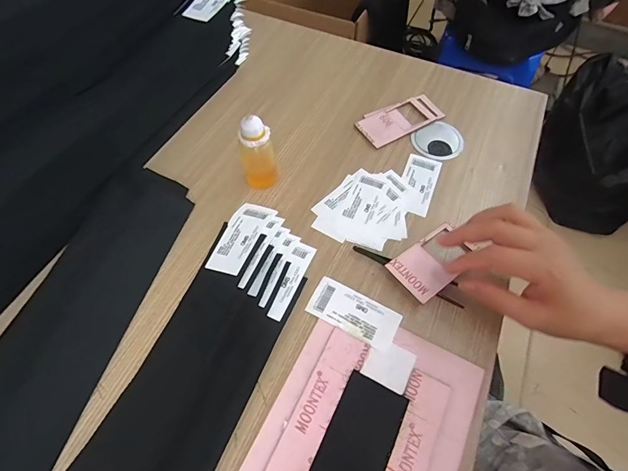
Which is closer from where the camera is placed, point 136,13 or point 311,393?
point 311,393

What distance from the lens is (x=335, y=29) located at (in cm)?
98.5

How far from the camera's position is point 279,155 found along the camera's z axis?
0.438 m

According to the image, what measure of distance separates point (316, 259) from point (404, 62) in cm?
34.9

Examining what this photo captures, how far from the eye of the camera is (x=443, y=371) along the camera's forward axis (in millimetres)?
315

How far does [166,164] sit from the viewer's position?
42.4 centimetres

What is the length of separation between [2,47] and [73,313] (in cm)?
28.1

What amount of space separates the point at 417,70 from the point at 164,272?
0.439 meters

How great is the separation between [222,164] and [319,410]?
29.0cm

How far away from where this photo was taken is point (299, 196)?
40.7 cm

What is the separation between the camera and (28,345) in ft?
1.151

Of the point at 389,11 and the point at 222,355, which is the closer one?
the point at 222,355

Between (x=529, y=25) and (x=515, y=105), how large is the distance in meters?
0.597

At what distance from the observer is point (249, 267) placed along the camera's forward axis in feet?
1.118

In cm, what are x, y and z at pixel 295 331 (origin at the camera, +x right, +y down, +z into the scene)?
(-1.7, 8.8, 33.6)

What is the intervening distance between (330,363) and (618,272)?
4.270 feet

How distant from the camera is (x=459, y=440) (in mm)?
292

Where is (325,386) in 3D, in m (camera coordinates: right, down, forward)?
(0.010, 0.126, 0.309)

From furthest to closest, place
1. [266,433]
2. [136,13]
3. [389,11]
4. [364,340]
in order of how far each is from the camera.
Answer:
[389,11], [136,13], [364,340], [266,433]

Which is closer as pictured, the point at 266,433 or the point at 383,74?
the point at 266,433

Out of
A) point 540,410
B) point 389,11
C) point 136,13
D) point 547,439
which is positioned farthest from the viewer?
point 389,11

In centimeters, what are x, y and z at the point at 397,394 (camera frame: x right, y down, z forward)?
(7.1, 13.2, 30.7)

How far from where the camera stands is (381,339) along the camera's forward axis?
0.330 m
